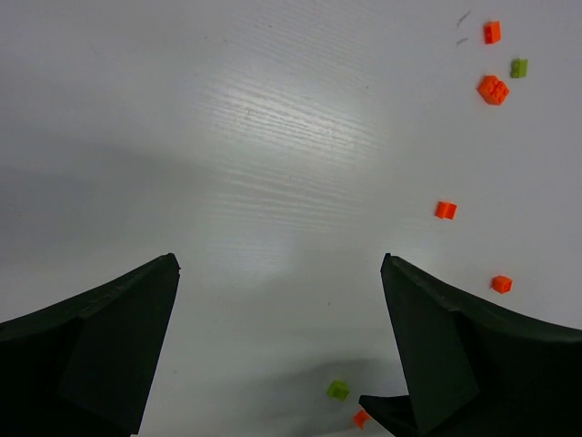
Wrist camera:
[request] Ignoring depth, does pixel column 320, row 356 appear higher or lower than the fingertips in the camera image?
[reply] Pixel column 320, row 356 is lower in the camera image.
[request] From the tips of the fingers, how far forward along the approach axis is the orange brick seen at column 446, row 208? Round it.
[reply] Looks like 0.15m.
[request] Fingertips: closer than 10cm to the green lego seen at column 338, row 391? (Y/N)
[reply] N
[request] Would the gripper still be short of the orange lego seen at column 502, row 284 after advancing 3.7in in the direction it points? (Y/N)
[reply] Y
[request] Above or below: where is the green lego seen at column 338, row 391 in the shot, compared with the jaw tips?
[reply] The green lego seen at column 338, row 391 appears below the jaw tips in the shot.
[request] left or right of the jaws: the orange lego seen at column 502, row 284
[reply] I'd say right.
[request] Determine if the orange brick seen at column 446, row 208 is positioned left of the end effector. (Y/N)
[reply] N
